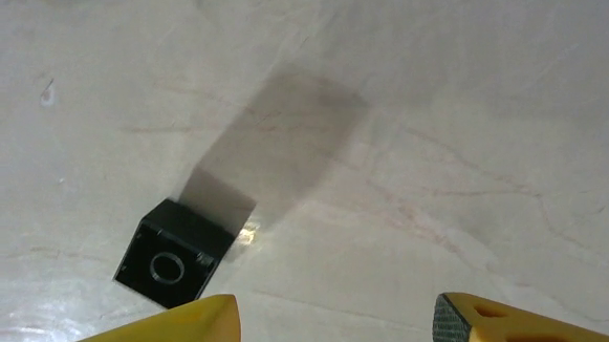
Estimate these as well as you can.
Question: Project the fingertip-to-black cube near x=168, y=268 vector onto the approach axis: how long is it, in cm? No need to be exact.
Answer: approx. 5 cm

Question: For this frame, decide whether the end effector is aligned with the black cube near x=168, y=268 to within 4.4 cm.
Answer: no

